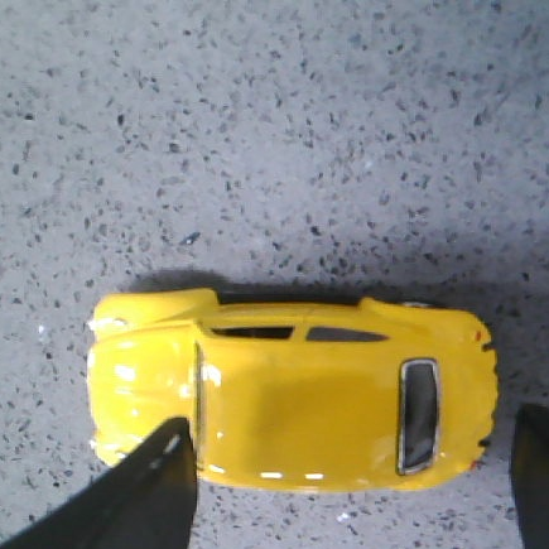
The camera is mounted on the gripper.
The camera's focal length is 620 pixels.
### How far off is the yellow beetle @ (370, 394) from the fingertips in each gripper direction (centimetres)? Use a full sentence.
I can touch the yellow beetle @ (370, 394) with my fingertips by moving 0.1 centimetres right, 0.1 centimetres up and 2.2 centimetres forward.

